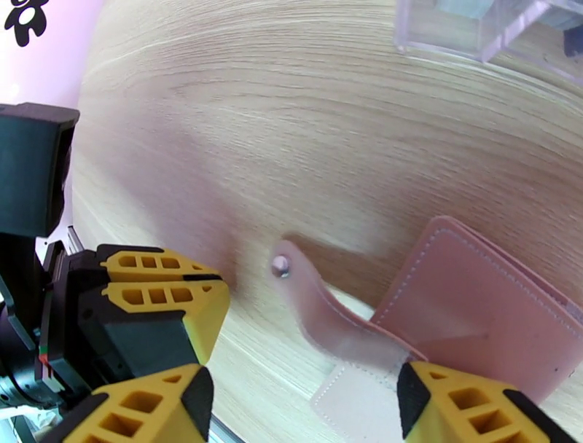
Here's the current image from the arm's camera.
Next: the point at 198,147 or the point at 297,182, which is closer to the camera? the point at 297,182
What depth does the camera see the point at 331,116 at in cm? ~11.4 cm
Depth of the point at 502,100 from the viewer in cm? ~7.5 cm
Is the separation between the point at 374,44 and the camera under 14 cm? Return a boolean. true
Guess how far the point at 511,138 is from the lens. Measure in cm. ~7.7 cm
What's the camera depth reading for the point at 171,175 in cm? ~18.5 cm
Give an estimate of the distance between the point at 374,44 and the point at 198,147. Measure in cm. ~11.2 cm
